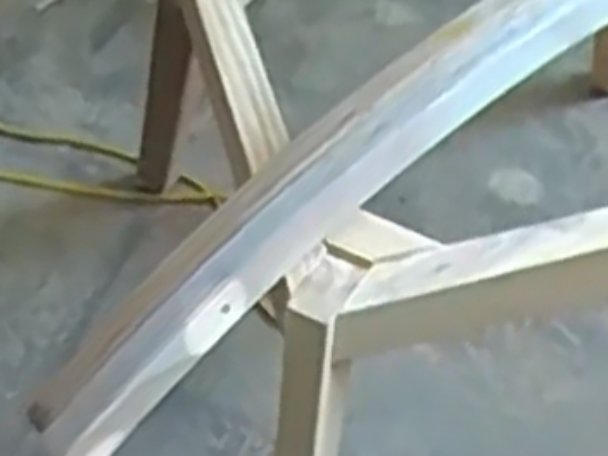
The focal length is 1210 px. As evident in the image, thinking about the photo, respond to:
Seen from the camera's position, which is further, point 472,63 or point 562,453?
point 562,453

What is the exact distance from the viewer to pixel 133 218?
1.387 m

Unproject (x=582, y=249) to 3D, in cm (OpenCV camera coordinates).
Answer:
(19.3, 1.5, 82.5)

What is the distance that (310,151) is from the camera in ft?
2.734

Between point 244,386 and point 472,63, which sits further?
point 244,386

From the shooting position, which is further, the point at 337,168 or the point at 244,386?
the point at 244,386

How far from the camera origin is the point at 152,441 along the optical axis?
1197 millimetres

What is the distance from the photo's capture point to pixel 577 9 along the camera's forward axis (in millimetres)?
912

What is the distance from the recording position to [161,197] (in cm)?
139.6

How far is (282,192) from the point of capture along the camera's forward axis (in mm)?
819

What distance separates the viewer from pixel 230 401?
48.06 inches

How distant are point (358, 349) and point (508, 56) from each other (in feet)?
0.775

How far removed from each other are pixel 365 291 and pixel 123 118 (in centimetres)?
78.8

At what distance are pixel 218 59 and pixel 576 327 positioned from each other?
508 millimetres

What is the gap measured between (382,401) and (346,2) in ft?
1.964

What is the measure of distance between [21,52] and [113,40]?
0.121 metres

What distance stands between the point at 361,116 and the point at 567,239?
16.5cm

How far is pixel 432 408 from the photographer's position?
1.199 metres

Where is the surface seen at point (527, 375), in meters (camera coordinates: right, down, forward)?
(0.230, 0.152, 1.226)

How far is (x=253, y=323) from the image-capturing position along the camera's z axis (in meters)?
1.230

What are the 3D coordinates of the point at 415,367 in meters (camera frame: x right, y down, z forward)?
(0.111, 0.139, 1.205)
